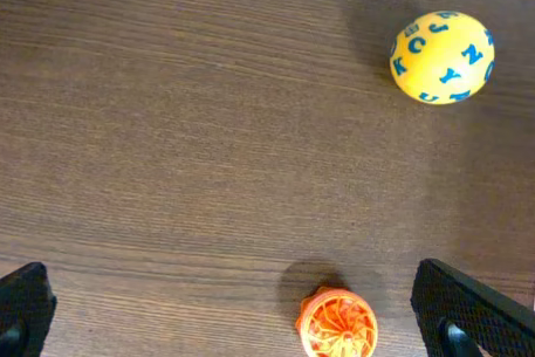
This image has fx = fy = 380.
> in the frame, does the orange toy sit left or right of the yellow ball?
Left
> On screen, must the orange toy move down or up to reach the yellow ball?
Up
